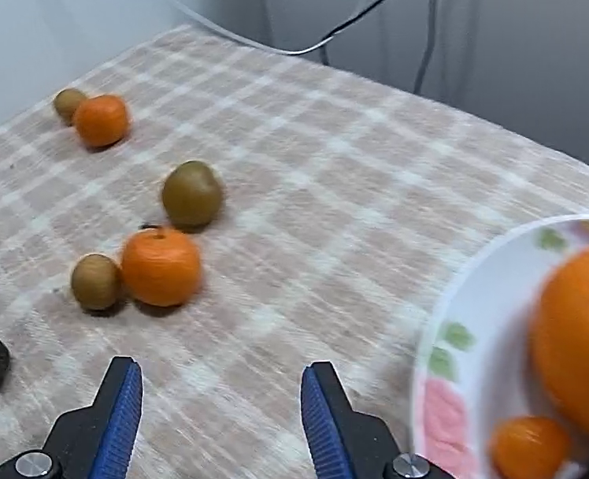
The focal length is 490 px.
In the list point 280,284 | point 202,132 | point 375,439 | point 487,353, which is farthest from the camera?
point 202,132

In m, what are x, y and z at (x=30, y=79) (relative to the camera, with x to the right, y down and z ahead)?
(-0.224, -0.142, 0.359)

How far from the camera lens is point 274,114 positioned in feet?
1.030

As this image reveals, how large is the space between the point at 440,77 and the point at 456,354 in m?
0.378

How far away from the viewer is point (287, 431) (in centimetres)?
16.9

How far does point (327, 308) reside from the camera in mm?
208

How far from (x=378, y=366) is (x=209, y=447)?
7.2cm

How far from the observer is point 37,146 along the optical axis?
322 mm

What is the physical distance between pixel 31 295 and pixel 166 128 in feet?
0.492

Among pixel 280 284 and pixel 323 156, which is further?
pixel 323 156

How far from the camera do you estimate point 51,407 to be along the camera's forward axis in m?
0.176

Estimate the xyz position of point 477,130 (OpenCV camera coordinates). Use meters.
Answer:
(0.119, -0.069, 0.291)

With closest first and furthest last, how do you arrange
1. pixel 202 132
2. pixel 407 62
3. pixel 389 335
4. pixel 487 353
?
pixel 487 353, pixel 389 335, pixel 202 132, pixel 407 62

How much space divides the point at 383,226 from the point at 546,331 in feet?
0.355

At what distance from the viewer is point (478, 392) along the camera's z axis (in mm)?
156

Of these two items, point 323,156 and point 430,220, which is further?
point 323,156

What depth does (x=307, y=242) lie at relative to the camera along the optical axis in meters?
0.235

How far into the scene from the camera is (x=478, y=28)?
1.306ft

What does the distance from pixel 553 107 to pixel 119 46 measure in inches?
16.32

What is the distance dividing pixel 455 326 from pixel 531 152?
16.5cm

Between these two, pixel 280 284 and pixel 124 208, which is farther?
pixel 124 208

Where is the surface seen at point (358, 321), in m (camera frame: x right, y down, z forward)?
(0.028, 0.034, 0.202)

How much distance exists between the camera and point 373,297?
0.210 m
